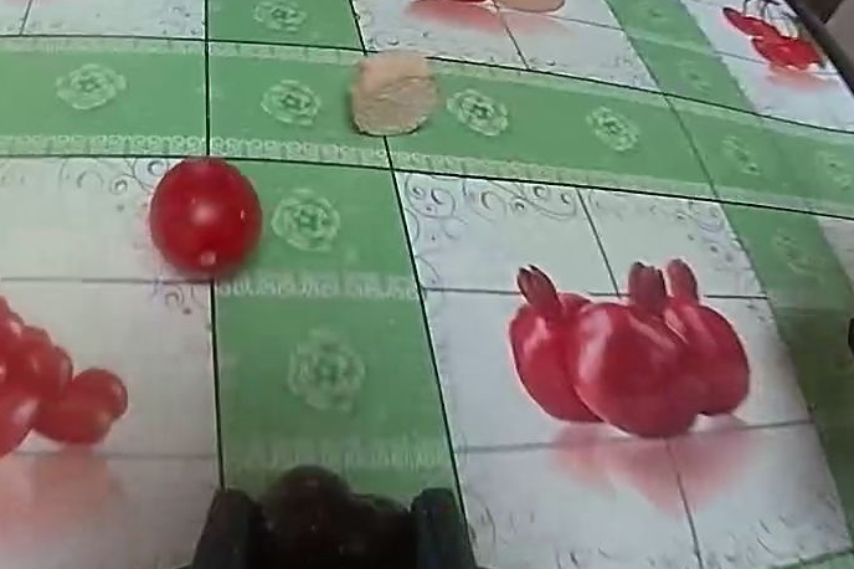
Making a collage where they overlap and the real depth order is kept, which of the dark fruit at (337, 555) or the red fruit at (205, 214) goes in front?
the dark fruit
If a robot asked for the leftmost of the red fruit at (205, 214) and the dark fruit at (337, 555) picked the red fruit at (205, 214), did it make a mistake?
no
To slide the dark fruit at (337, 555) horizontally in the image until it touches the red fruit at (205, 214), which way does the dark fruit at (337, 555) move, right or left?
left
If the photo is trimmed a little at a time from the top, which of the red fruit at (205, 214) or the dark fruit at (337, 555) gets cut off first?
the red fruit
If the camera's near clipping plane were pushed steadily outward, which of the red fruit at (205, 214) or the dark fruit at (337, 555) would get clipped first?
the dark fruit
